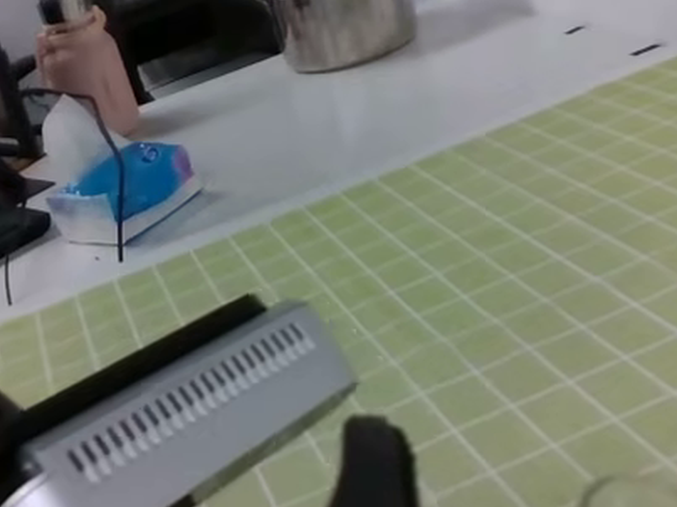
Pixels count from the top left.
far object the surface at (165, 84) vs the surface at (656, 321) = surface at (165, 84)
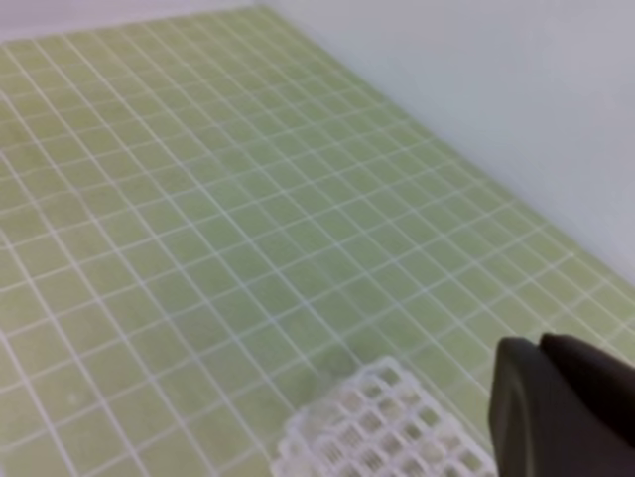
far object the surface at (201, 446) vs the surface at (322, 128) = surface at (322, 128)
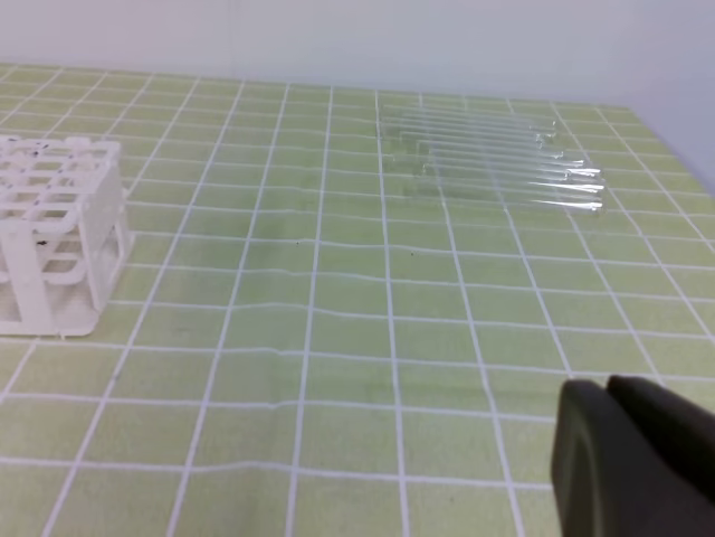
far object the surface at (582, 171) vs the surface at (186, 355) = surface at (582, 171)
